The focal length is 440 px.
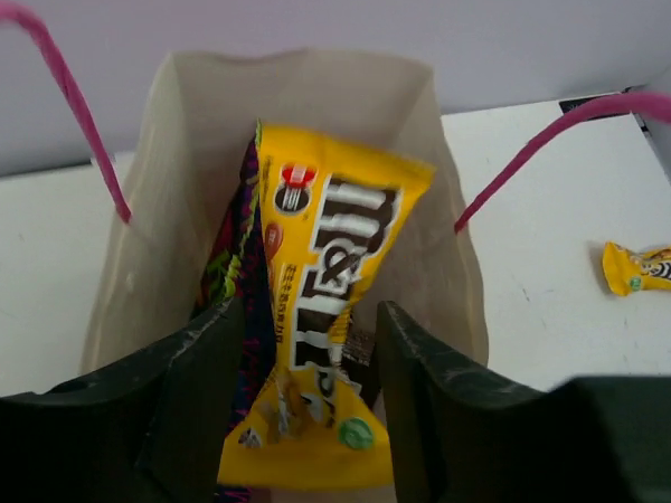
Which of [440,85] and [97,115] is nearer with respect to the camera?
[97,115]

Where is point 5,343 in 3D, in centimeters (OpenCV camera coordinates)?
(-27.4, 7.6, 35.2)

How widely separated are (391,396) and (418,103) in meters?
0.137

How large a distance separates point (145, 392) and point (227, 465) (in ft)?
0.365

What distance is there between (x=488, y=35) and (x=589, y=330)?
327 millimetres

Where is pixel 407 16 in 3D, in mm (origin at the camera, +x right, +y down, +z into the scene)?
(60, -196, 368)

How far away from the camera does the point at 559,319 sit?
478 millimetres

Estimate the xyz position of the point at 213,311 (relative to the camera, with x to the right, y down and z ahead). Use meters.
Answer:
(-0.036, 0.018, 0.129)

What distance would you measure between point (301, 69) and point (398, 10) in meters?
0.221

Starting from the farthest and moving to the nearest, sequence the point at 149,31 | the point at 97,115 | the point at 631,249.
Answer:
1. the point at 631,249
2. the point at 97,115
3. the point at 149,31

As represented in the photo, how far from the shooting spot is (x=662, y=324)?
506 millimetres

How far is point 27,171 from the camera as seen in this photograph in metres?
0.406

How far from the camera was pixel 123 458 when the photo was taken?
0.062m

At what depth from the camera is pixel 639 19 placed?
1.551 feet

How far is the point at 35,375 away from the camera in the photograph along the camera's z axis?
34.9 centimetres

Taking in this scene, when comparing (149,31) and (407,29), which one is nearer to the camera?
(149,31)

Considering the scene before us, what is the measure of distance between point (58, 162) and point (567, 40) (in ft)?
1.740

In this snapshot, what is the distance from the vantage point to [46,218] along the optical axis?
15.41 inches

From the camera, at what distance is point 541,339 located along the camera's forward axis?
18.31 inches

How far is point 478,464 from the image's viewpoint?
0.180 feet

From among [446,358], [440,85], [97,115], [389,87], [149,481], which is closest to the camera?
[149,481]

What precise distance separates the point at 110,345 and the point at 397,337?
0.330 feet

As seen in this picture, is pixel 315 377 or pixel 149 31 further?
pixel 149 31
